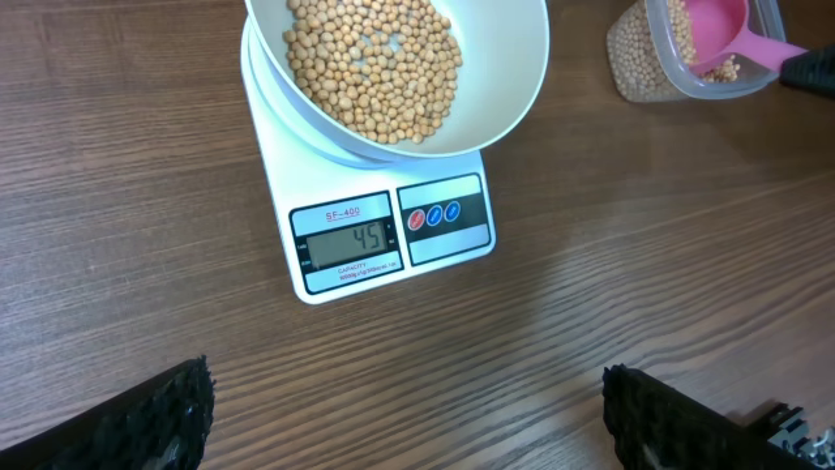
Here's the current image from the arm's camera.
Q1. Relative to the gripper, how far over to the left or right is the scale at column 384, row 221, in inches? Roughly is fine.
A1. 1 in left.

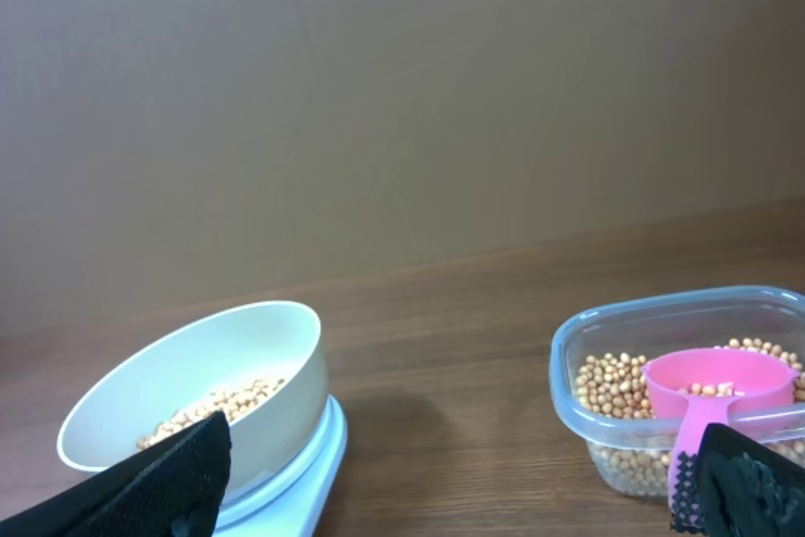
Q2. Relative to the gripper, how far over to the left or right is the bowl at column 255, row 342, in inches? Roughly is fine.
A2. 7 in left.

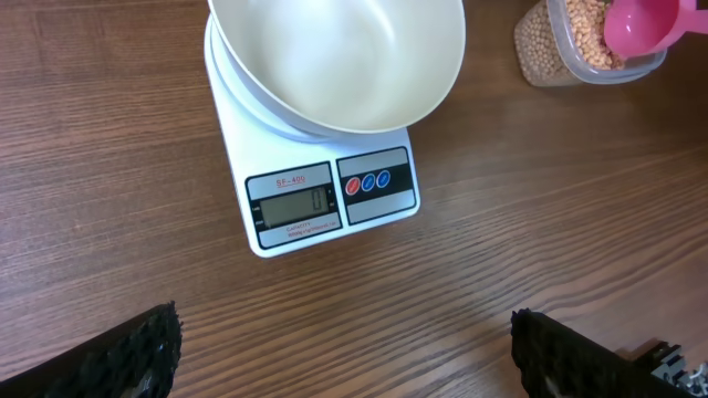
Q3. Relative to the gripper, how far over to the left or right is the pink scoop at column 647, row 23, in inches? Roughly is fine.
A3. 10 in right.

